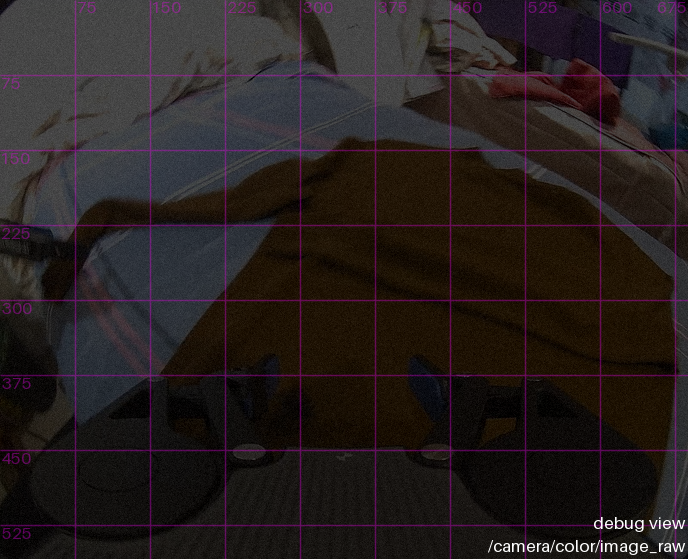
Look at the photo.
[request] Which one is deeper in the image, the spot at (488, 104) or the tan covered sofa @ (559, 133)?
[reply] spot at (488, 104)
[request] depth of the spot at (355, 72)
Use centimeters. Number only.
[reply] 81.0
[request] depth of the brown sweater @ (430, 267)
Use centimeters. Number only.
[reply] 24.8
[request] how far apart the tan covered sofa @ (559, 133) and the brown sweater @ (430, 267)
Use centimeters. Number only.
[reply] 90.6
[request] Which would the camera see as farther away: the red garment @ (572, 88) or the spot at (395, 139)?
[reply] red garment @ (572, 88)
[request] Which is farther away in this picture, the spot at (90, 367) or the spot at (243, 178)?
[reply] spot at (243, 178)
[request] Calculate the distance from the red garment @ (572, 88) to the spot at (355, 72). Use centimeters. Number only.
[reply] 80.4
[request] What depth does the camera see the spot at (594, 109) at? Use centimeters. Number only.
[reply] 70.1
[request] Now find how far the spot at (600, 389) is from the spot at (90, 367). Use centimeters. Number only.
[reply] 39.3
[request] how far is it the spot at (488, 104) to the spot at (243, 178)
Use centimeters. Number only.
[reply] 94.6
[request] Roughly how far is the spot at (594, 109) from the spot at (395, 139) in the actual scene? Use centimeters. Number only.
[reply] 88.7
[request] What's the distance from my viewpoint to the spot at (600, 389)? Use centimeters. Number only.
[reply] 17.6
